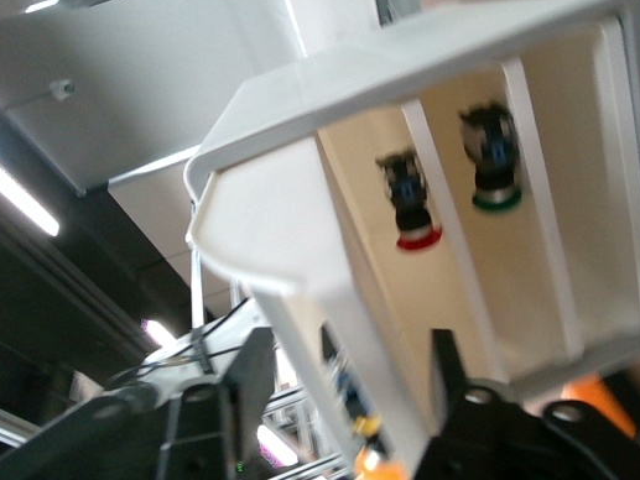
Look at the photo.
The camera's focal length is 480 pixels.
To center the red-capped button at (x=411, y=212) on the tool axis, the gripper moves 3.5 centimetres to the right and 2.4 centimetres up.
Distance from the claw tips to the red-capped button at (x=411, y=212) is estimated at 22.7 centimetres.
